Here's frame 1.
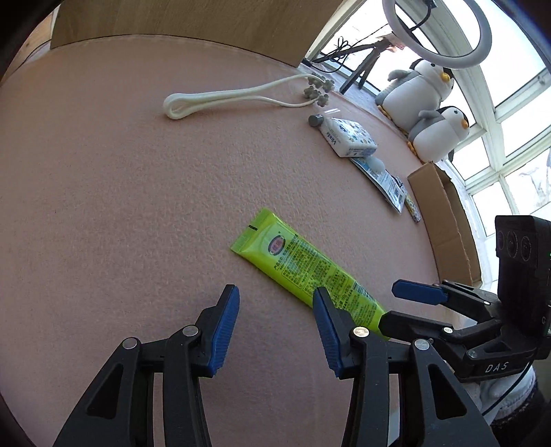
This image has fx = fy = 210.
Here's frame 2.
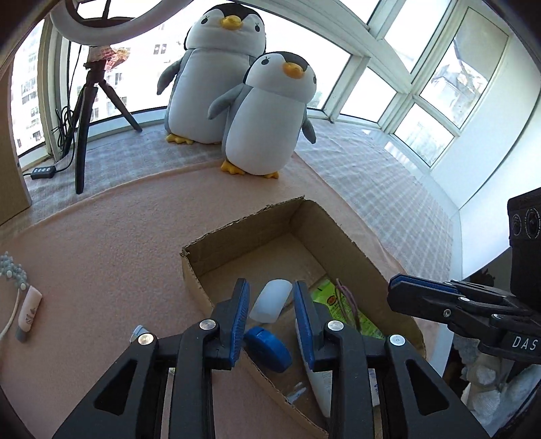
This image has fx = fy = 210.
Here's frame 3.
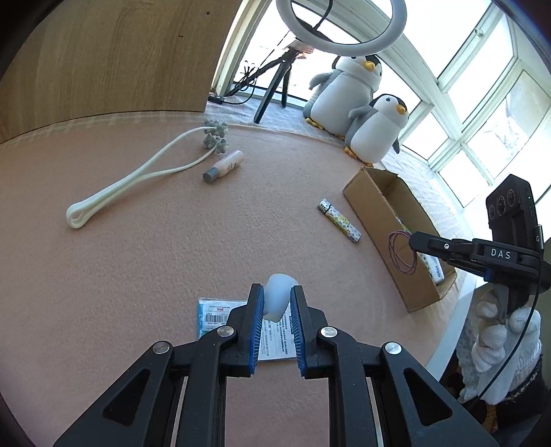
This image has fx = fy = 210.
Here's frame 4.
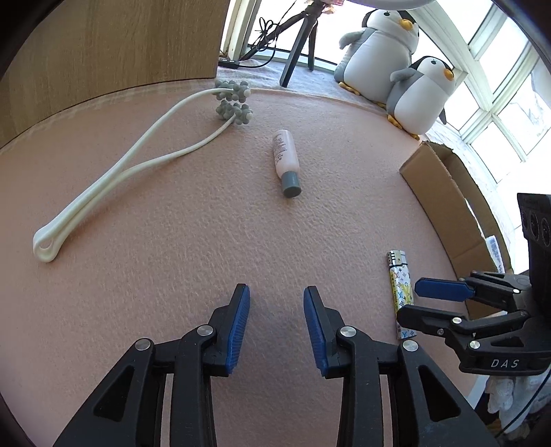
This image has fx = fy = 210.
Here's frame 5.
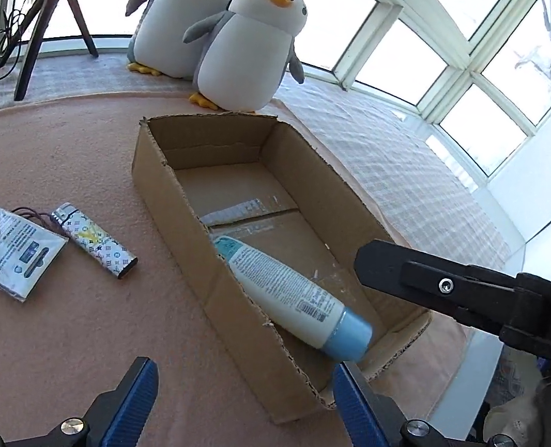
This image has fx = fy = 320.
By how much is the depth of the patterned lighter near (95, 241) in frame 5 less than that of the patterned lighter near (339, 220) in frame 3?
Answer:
4.0 in
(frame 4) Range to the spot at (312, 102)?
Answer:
11.3 in
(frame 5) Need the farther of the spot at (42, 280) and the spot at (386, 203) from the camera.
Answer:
the spot at (386, 203)
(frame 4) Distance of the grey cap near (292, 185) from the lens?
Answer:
6.4 in
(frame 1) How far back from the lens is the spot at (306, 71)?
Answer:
13.5 in
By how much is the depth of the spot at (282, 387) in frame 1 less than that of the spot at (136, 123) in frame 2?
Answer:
7.5 in
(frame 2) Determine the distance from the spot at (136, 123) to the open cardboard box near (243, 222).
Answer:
13.1 in
